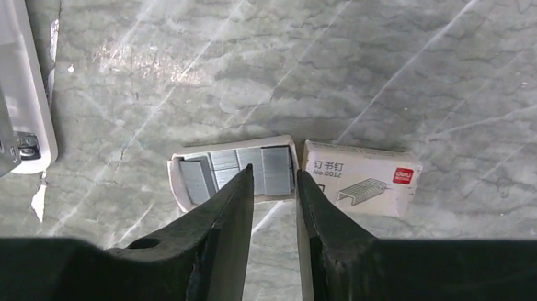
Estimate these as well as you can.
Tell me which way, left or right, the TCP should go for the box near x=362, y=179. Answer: right
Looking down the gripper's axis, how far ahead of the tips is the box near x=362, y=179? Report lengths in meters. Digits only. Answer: 0.010
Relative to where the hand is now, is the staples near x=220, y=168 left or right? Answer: left
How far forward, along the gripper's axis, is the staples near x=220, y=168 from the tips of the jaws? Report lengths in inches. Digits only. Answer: 0.8
